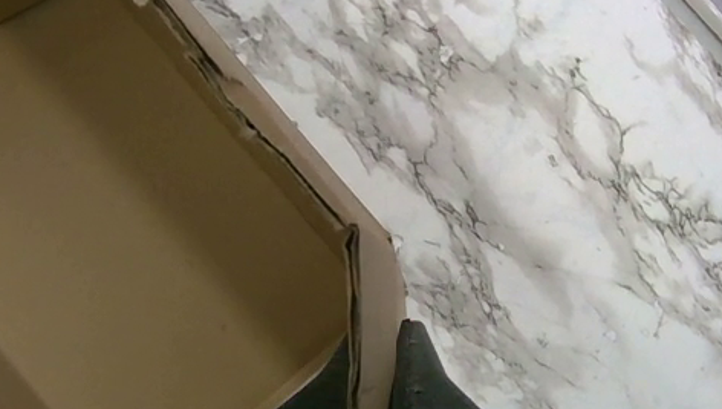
Which one is farther, camera-wise: point x=608, y=77 or point x=366, y=385?
Answer:
Point x=608, y=77.
Guess how far point x=566, y=293 is from the lens. In inches, please.
Answer:
About 14.4 in.
Work out how far point x=464, y=307 is from the camera's viewpoint. In inches, please.
Answer:
About 14.1 in.
